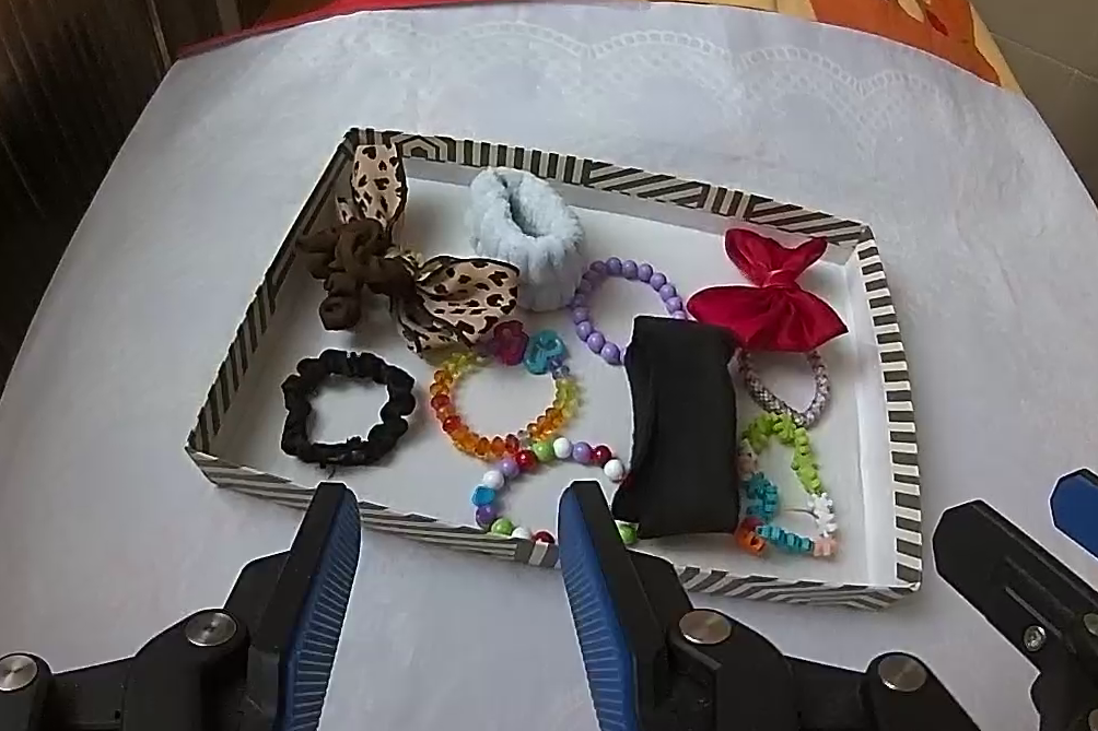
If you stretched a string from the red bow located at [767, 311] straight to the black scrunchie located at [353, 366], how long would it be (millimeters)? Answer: 212 millimeters.
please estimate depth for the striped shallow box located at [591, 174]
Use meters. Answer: 0.386 meters.
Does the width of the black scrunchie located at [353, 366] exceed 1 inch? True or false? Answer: True.
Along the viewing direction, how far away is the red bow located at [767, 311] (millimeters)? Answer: 323 millimeters.
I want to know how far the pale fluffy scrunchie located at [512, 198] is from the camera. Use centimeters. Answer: 36.4 centimeters.
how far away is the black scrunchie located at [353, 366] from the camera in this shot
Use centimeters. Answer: 32.6 centimeters.
